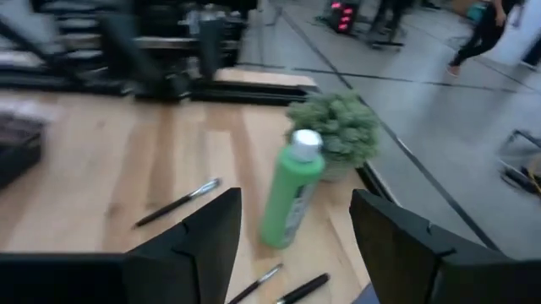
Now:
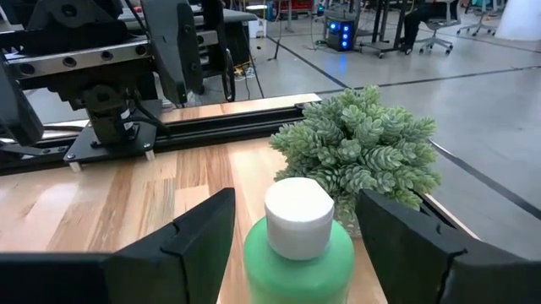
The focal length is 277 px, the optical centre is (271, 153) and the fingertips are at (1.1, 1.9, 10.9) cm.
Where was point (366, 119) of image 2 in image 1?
[345, 111]
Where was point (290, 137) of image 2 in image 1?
[298, 112]
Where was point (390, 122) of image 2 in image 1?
[358, 115]
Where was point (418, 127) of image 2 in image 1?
[371, 122]
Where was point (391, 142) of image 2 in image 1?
[356, 126]
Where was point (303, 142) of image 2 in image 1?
[305, 116]
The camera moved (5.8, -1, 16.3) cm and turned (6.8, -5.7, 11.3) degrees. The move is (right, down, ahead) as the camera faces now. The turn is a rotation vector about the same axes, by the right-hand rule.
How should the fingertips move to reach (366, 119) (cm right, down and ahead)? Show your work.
Match in image 1: (345, 111)
Lens distortion: small
Without the rotation = (345, 111) rotated by (-6.8, 5.7, -11.3) degrees = (367, 127)
Disparity in y = 127 − 119 = 8 px, too small to triangulate
Estimated depth ≈ 22.1 cm
Right of the camera = (x − centre x) × depth / focal length = (366 − 271) × 22.1 / 277 = 7.6 cm
Down from the camera = (y − centre y) × depth / focal length = (119 − 153) × 22.1 / 277 = -2.7 cm
Offset = (right, down, depth) − fingertips = (7.6, -2.7, 22.1) − (1.1, 1.9, 10.9) = (6.5, -4.6, 11.2) cm
Would the fingertips close on that exact spot? no
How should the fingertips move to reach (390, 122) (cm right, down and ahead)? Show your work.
Match in image 1: (358, 115)
Lens distortion: small
Without the rotation = (358, 115) rotated by (-6.8, 5.7, -11.3) degrees = (382, 128)
Disparity in x = 382 − 390 = -8 px, too small to triangulate
Estimated depth ≈ 22.2 cm
Right of the camera ≈ 9.7 cm
Down from the camera ≈ -2.5 cm
Offset = (right, down, depth) − fingertips = (9.7, -2.5, 22.2) − (1.1, 1.9, 10.9) = (8.6, -4.4, 11.3) cm
Would the fingertips close on that exact spot? no
